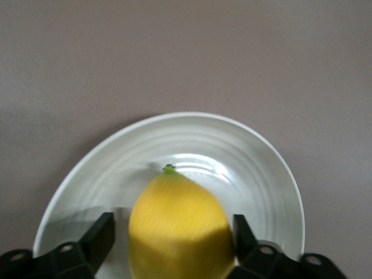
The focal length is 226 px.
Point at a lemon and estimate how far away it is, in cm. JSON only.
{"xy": [179, 226], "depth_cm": 12.7}
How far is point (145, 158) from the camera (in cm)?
15.8
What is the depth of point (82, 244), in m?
0.116
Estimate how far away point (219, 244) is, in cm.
13.3
